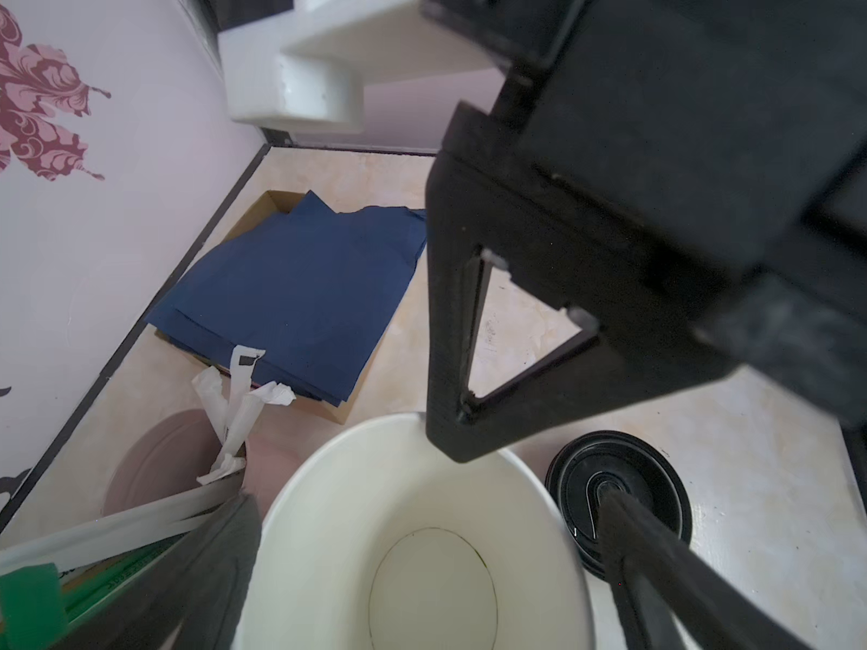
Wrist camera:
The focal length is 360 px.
Distance from the claw tips to the black lid at (608, 461) is estimated at 23.8 centimetres.
